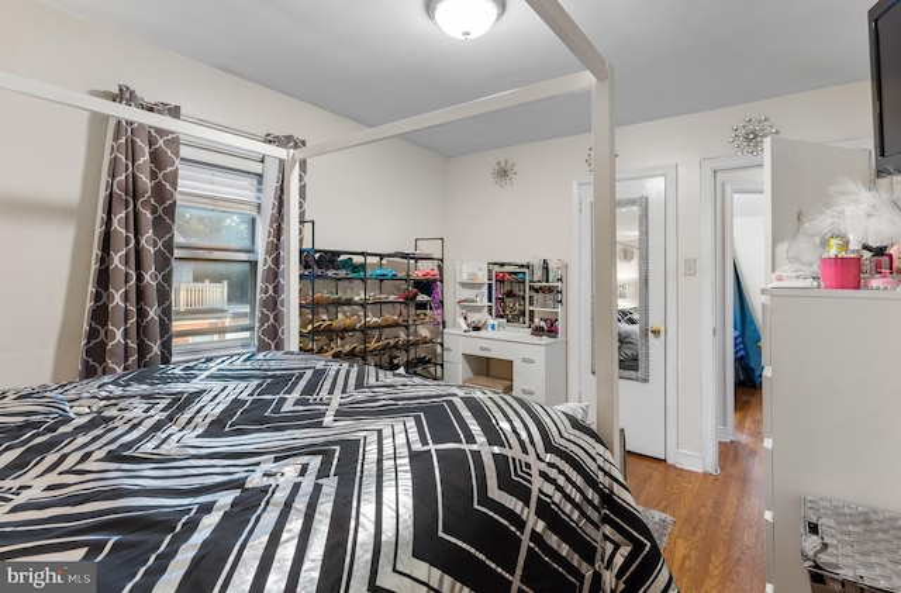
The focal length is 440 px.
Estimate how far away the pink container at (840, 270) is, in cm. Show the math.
Opposite edges: (819, 272), (861, 272)
Physical size ≈ 14.3 cm
Size in pixels = 861 − 819 = 42 px
Depth = focal length × physical size ÷ size in pixels = 440 × 14.3 ÷ 42 = 149.8 cm
